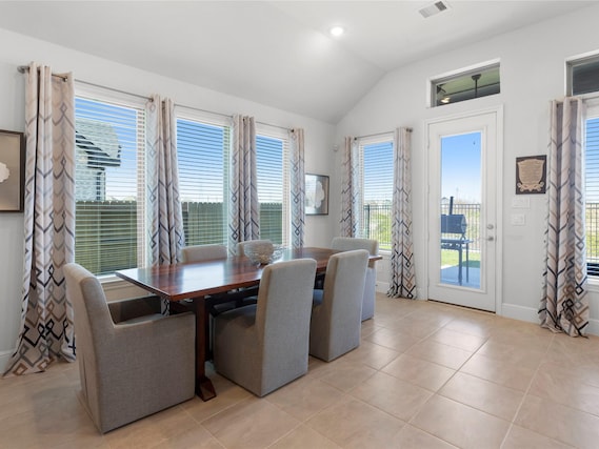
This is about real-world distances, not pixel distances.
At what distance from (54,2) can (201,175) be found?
1896 mm

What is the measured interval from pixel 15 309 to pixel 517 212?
5.00 metres

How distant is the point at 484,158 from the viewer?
3994 mm

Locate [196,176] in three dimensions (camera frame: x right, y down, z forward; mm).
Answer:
(-1204, -563, 3752)

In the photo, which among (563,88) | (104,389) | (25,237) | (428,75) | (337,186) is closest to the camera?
(104,389)

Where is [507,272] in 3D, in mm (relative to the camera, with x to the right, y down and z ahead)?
(2450, 571, 3844)

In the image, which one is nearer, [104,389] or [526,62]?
[104,389]

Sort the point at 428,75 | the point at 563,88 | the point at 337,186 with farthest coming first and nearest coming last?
the point at 337,186
the point at 428,75
the point at 563,88

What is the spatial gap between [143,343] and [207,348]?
88cm

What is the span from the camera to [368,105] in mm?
5014

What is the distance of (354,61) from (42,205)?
12.6ft

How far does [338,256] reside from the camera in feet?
8.51

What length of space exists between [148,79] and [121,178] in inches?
41.8

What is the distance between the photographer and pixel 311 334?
277cm

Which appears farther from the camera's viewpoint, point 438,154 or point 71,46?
point 438,154

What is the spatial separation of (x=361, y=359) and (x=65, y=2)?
12.2ft

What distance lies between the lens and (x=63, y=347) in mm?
2683

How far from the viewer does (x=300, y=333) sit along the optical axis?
93.2 inches

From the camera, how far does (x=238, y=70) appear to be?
12.1 feet

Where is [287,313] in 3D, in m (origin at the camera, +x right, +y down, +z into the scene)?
(-0.08, 0.62, 2.24)

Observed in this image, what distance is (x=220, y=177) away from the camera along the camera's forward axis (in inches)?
157

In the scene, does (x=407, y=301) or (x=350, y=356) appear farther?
(x=407, y=301)

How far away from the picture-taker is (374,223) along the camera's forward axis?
511cm
